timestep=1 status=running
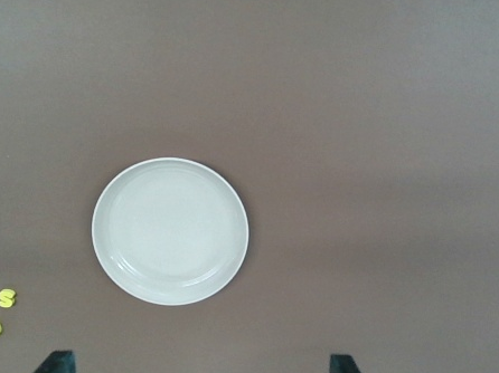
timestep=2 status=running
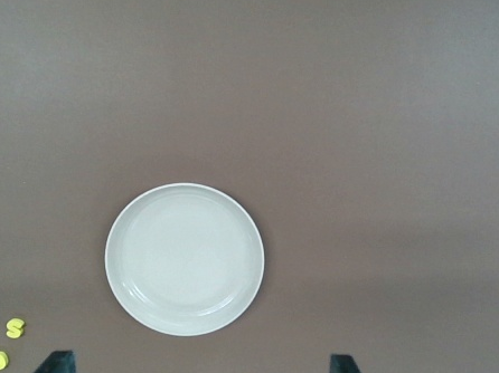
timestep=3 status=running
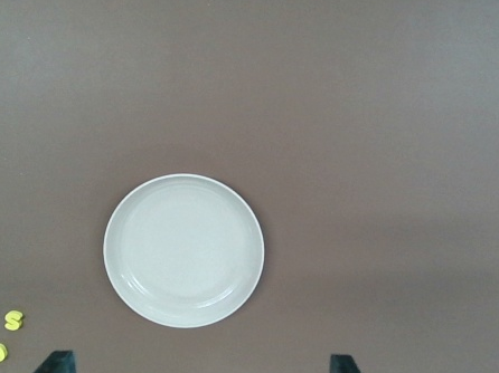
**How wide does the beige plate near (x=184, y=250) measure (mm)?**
199mm

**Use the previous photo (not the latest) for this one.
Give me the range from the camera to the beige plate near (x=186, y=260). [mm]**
561mm

